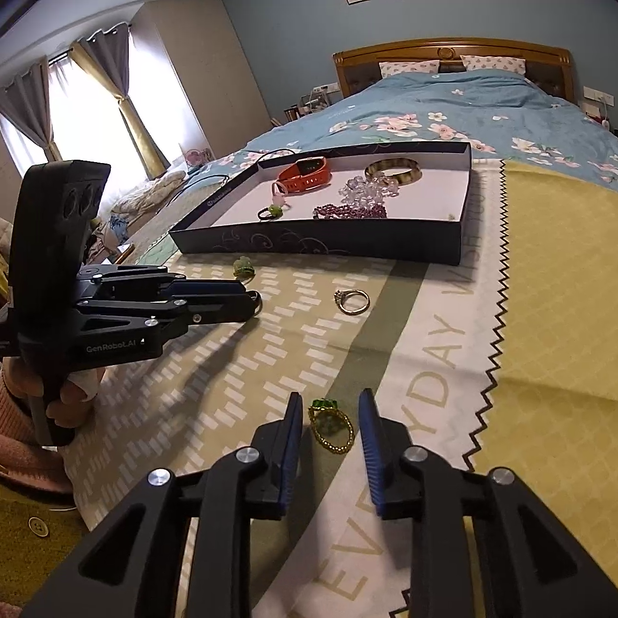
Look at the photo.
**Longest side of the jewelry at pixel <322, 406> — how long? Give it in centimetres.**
2.7 centimeters

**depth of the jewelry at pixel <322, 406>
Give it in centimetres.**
12.7 centimeters

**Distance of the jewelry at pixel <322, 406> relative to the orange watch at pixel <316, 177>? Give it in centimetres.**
26.7 centimeters

